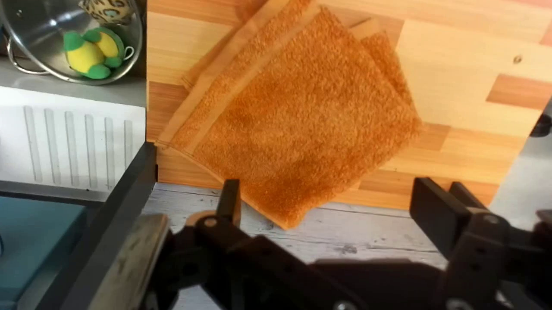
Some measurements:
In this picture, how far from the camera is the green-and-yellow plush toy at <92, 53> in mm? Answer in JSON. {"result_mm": 327}
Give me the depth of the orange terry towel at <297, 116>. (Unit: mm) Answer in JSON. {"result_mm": 301}
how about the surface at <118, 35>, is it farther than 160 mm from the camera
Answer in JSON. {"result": true}
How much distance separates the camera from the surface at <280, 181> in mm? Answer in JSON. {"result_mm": 324}
